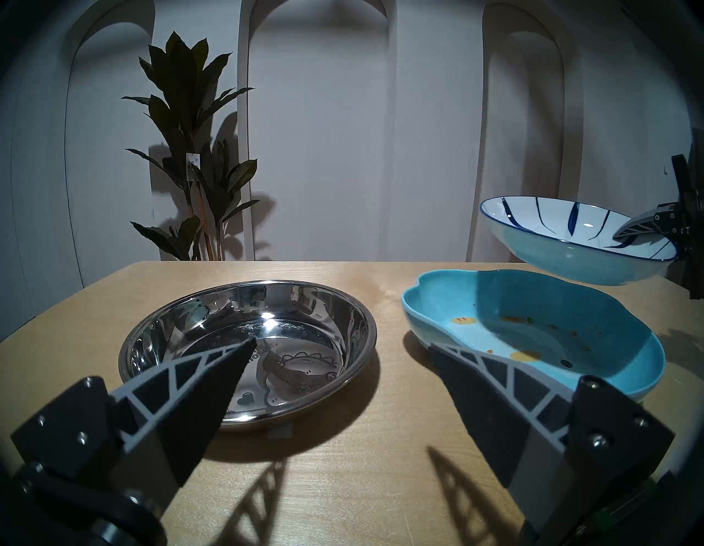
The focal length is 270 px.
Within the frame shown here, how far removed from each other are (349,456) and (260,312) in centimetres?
17.5

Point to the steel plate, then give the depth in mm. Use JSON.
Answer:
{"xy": [293, 367], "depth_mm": 219}

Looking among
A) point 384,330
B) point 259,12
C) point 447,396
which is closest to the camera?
point 447,396

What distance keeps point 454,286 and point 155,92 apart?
1.788m

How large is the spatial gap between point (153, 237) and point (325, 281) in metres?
1.152

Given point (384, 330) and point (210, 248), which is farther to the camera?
point (210, 248)

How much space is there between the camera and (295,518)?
111 millimetres

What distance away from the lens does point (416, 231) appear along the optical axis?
5.040 feet

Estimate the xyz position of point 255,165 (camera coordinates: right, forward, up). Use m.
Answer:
(-0.451, 1.259, 0.515)

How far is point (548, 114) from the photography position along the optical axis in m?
1.562

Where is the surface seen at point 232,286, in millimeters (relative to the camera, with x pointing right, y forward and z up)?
(-122, 276, -16)

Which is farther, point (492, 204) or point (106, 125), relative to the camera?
point (106, 125)

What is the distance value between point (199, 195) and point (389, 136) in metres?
1.055

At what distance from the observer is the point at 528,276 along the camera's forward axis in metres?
0.298

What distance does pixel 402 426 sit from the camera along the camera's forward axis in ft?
0.553

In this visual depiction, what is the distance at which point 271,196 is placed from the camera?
1580mm

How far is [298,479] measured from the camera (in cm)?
13.2

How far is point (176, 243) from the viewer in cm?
115.7
